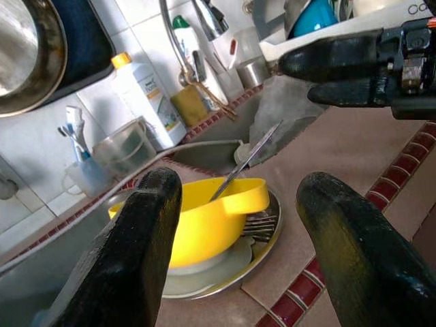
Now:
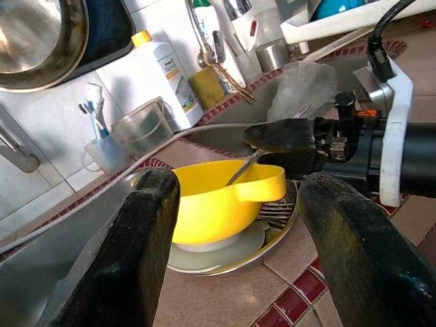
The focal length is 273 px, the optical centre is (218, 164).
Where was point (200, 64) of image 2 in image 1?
[182, 83]
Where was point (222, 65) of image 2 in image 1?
[203, 83]
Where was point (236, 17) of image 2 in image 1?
[214, 37]
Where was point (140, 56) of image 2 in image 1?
[120, 77]
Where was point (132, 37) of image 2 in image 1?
[112, 59]
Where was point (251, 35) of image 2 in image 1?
[231, 53]
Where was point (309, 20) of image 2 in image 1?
[287, 38]
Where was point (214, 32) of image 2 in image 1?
[194, 52]
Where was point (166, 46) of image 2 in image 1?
[147, 67]
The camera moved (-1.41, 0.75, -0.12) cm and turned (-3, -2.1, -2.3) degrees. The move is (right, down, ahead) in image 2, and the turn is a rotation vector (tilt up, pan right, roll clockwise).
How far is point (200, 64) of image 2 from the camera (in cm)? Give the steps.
Match in image 1: (182, 83)
Lens distortion: small
Corrected for the turn = (182, 83) rotated by (3, 2.1, 2.3) degrees = (195, 66)
Disparity in x = 195 − 200 = -5 px, too small to triangulate
Estimated depth ≈ 73.2 cm
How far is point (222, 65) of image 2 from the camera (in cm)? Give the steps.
Match in image 1: (203, 83)
Lens distortion: small
Corrected for the turn = (203, 83) rotated by (3, 2.1, 2.3) degrees = (216, 67)
Disparity in x = 216 − 222 = -6 px, too small to triangulate
Estimated depth ≈ 70.4 cm
